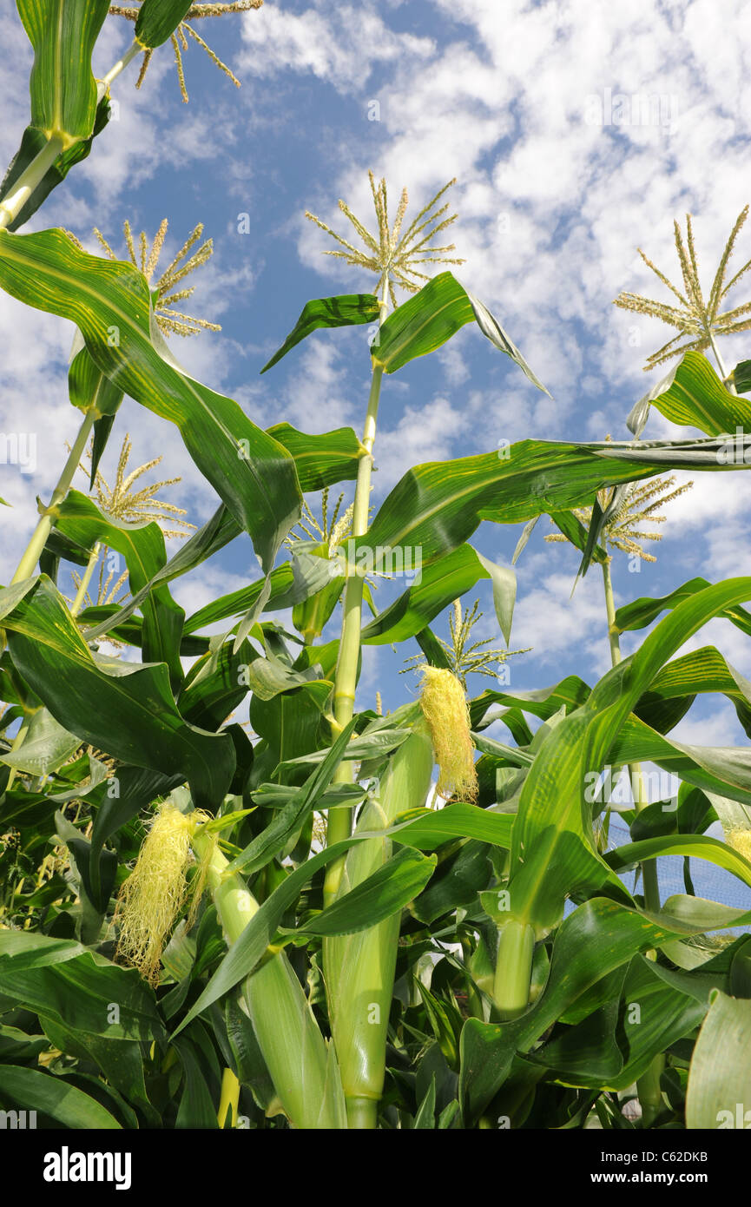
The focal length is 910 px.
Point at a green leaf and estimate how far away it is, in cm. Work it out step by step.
Pixel: (139, 572)
Opposite edges: (76, 491), (180, 681)
Size in the image = sqrt((180 - 76)**2 + (681 - 491)**2) = 217 px
Actual size ~ 24.2 cm
Distance from the camera = focal length * actual size / size in the image = 910 * 24.2 / 217 = 101.5 cm
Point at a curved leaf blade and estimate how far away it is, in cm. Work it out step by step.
Pixel: (327, 319)
Opposite edges: (261, 370), (373, 296)
Size in the image = sqrt((373 - 261)**2 + (370 - 296)**2) = 134 px
Actual size ~ 16.7 cm
Distance from the camera = focal length * actual size / size in the image = 910 * 16.7 / 134 = 113.4 cm
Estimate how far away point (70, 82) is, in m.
0.95
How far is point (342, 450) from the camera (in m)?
1.04
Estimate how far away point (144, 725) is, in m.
0.83
